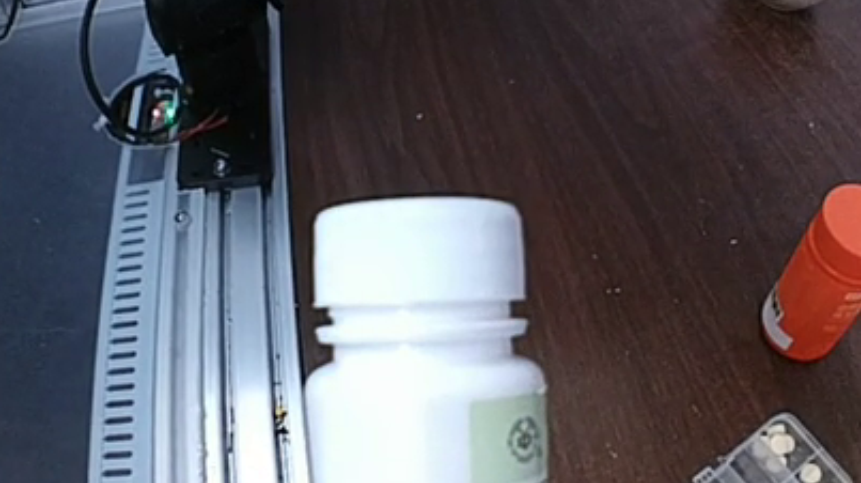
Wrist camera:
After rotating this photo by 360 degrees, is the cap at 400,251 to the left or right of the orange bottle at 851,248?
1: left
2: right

1: left

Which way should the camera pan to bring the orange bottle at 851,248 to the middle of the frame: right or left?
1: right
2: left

1: right

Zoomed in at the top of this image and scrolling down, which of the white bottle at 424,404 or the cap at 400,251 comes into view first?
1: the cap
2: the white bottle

1: the cap

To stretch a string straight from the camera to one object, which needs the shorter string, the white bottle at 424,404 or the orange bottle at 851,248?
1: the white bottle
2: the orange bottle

1: the white bottle

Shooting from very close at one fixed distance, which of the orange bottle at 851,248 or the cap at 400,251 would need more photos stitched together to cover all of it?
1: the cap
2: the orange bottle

2: the orange bottle

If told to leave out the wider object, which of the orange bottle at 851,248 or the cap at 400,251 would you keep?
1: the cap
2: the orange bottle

1: the cap

